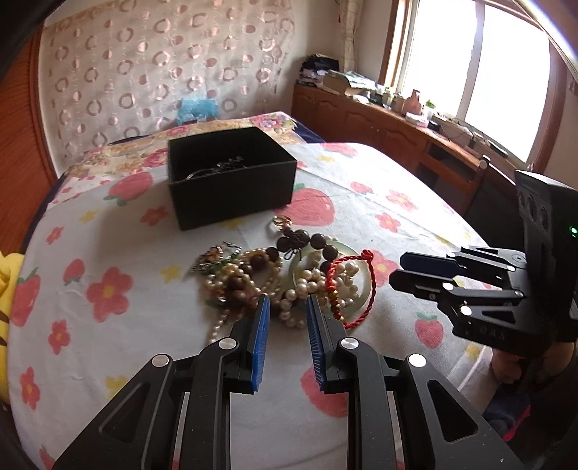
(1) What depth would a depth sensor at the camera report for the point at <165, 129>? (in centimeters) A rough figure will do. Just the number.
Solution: 159
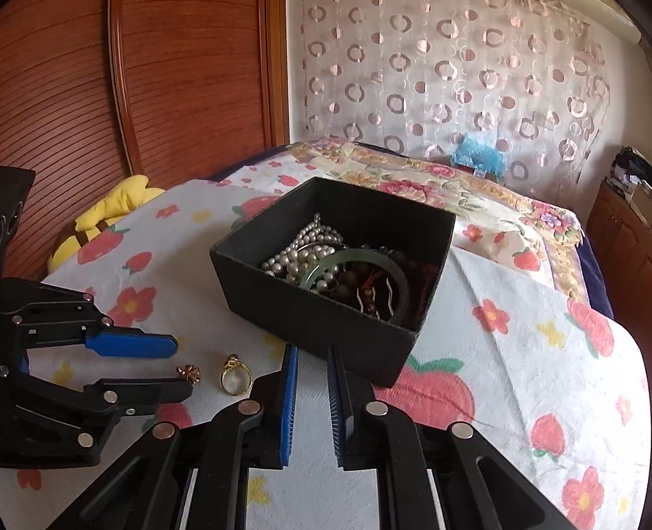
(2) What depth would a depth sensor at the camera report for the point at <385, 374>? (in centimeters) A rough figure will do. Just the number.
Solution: 14
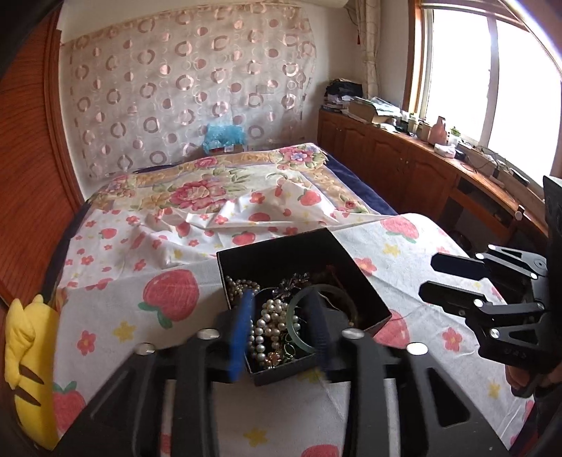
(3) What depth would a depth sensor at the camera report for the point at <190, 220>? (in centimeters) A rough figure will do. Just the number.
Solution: 75
